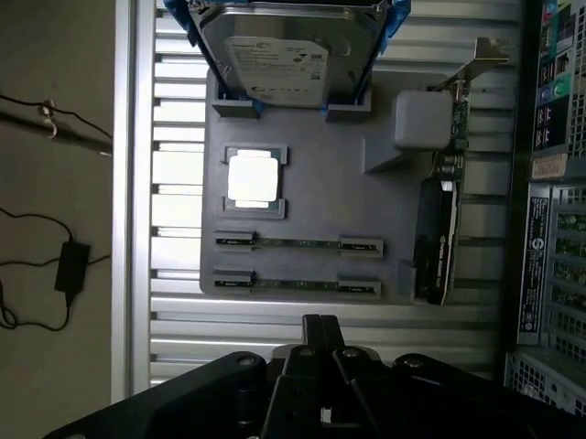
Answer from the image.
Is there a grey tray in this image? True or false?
true

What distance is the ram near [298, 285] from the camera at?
12.9 in

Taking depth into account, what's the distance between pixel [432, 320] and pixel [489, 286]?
2.4 in

